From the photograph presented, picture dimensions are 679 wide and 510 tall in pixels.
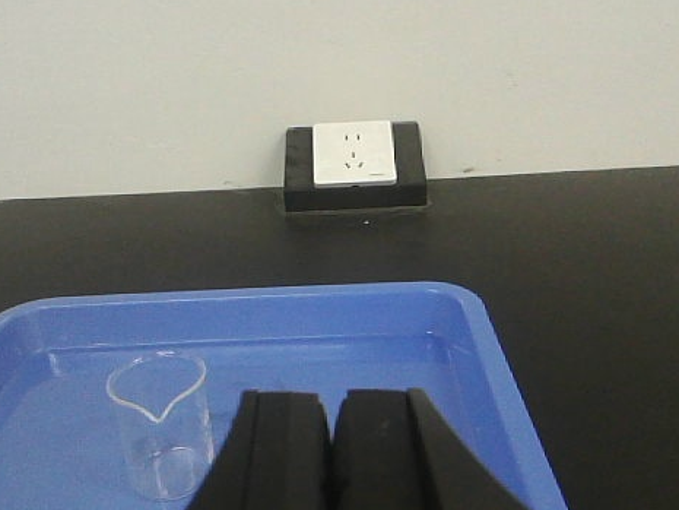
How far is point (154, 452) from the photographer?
0.37 metres

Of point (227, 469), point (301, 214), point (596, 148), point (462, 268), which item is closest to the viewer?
point (227, 469)

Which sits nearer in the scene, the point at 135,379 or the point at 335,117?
the point at 135,379

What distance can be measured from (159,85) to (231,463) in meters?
0.75

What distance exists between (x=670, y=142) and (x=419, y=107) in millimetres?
287

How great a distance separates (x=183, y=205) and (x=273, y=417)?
71.1 centimetres

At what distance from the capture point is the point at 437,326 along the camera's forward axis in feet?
1.66

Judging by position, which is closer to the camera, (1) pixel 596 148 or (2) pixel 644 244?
(2) pixel 644 244

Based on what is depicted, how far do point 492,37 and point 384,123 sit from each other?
0.474 ft

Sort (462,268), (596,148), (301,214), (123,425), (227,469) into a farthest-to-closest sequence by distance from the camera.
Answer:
(596,148) > (301,214) > (462,268) > (123,425) > (227,469)

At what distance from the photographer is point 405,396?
4.47 inches

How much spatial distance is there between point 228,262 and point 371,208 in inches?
7.02

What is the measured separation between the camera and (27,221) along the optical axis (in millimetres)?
768

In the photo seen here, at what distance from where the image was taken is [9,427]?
1.434 feet

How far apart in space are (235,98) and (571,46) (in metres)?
0.37

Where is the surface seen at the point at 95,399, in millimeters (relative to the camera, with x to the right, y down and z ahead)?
(-154, 92, 459)

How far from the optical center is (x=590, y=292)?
561 mm

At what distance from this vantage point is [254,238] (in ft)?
2.27

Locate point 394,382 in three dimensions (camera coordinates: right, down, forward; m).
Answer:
(0.036, 0.082, 0.466)

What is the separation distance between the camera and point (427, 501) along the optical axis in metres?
0.09

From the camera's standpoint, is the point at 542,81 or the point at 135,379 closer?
the point at 135,379

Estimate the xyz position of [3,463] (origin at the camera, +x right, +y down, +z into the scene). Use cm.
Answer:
(-18.8, 11.7, 40.7)

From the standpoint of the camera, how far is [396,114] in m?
0.81
